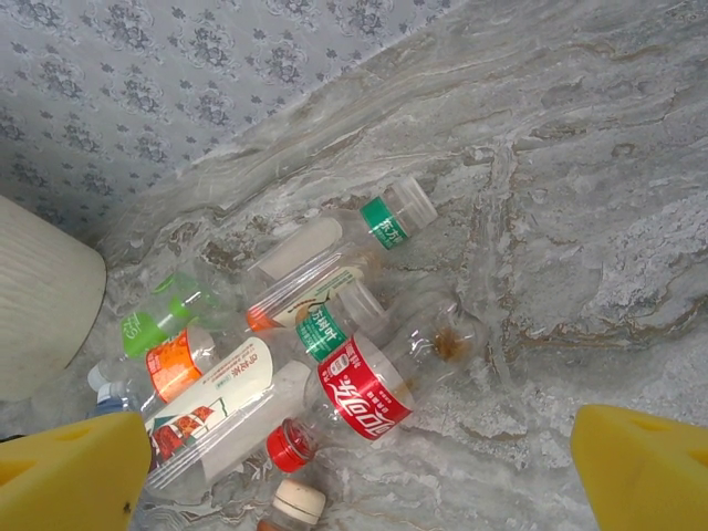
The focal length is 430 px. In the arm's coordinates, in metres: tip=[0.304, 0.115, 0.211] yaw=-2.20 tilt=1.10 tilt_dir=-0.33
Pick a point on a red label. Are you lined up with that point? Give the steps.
Red label: pixel (360, 397)
Spot straight below the gripper: (538, 496)
Offset right in the picture ≈ -0.077 m
Offset up in the picture ≈ 0.052 m
Picture right, in the arm's axes = (cos(yaw), sin(yaw)) = (cos(-2.20), sin(-2.20)) = (-0.589, -0.808)
Picture up, in the arm's axes = (-sin(yaw), cos(yaw)) = (0.808, -0.589)
Move = offset right × picture right + offset up × picture up = -0.077 × (-0.589, -0.808) + 0.052 × (0.808, -0.589) = (0.087, 0.032) m
New position = tip + move = (0.304, 0.115) + (0.087, 0.032) = (0.391, 0.147) m
Distance to move = √(0.087² + 0.032²) = 0.093 m
Lined up (within 0.02 m)? 0.093 ≥ 0.02, so no
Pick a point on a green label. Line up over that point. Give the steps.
Green label: pixel (389, 232)
Spot straight below the gripper: (538, 496)
Offset right in the picture ≈ -0.058 m
Offset up in the picture ≈ 0.174 m
Picture right, in the arm's axes = (cos(yaw), sin(yaw)) = (cos(-2.20), sin(-2.20)) = (-0.589, -0.808)
Picture up, in the arm's axes = (-sin(yaw), cos(yaw)) = (0.808, -0.589)
Move = offset right × picture right + offset up × picture up = -0.058 × (-0.589, -0.808) + 0.174 × (0.808, -0.589) = (0.175, -0.056) m
New position = tip + move = (0.304, 0.115) + (0.175, -0.056) = (0.479, 0.059) m
Distance to move = √(0.175² + (-0.056)²) = 0.184 m
Lined up to begin with (within 0.02 m)? 0.184 ≥ 0.02, so no
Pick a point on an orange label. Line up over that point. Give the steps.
Orange label: pixel (173, 371)
Spot straight below the gripper: (538, 496)
Offset right in the picture ≈ -0.253 m
Offset up in the picture ≈ 0.101 m
Picture right, in the arm's axes = (cos(yaw), sin(yaw)) = (cos(-2.20), sin(-2.20)) = (-0.589, -0.808)
Picture up, in the arm's axes = (-sin(yaw), cos(yaw)) = (0.808, -0.589)
Move = offset right × picture right + offset up × picture up = -0.253 × (-0.589, -0.808) + 0.101 × (0.808, -0.589) = (0.231, 0.145) m
New position = tip + move = (0.304, 0.115) + (0.231, 0.145) = (0.535, 0.260) m
Distance to move = √(0.231² + 0.145²) = 0.273 m
Lined up to begin with (within 0.02 m)? 0.273 ≥ 0.02, so no
